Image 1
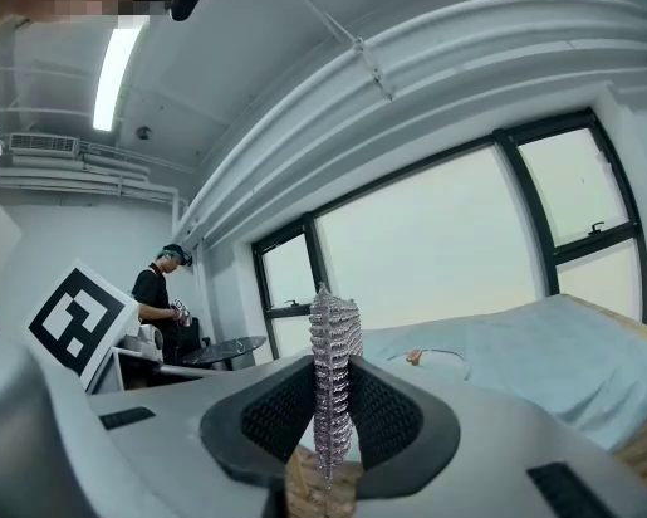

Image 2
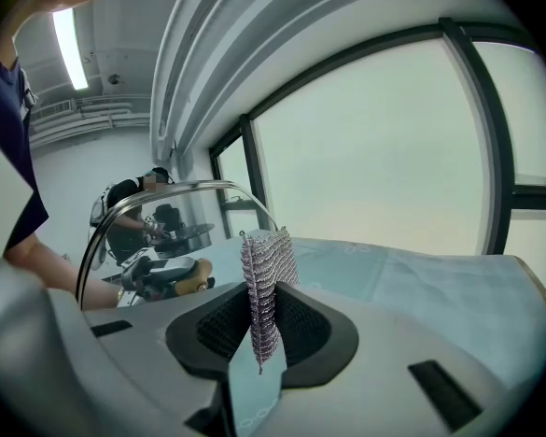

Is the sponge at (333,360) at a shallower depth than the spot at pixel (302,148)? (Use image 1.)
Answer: Yes.
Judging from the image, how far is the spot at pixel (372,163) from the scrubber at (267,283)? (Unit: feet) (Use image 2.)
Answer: 3.0 feet.
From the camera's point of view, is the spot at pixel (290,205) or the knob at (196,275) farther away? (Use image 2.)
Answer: The spot at pixel (290,205).
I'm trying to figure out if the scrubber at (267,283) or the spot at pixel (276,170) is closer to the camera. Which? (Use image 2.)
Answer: The scrubber at (267,283).
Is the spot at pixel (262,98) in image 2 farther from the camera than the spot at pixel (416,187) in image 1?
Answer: No.
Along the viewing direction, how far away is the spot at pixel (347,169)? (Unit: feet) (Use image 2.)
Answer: 2.6 feet.
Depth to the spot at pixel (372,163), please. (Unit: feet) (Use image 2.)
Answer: 2.3 feet.
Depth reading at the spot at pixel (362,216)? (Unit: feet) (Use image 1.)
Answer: 5.2 feet.
